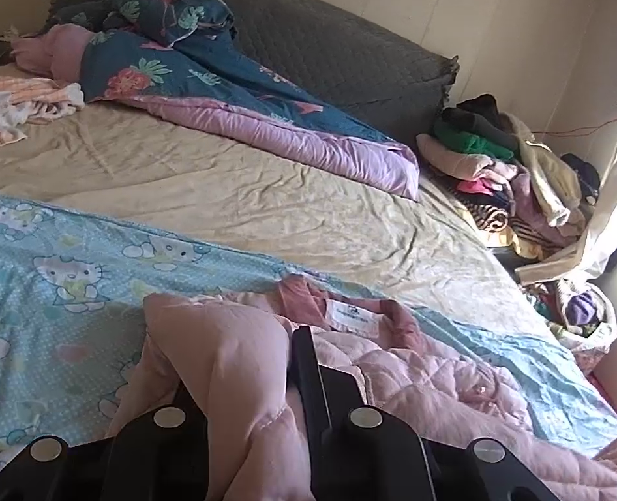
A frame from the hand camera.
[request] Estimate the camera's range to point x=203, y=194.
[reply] 32.3 inches.
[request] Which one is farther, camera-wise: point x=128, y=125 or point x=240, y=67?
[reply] Point x=240, y=67.
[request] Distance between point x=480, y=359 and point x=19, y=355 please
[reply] 28.0 inches.
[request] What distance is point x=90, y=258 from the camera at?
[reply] 19.6 inches.
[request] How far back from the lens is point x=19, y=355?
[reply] 12.6 inches.
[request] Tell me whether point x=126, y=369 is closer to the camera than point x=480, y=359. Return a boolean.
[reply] True
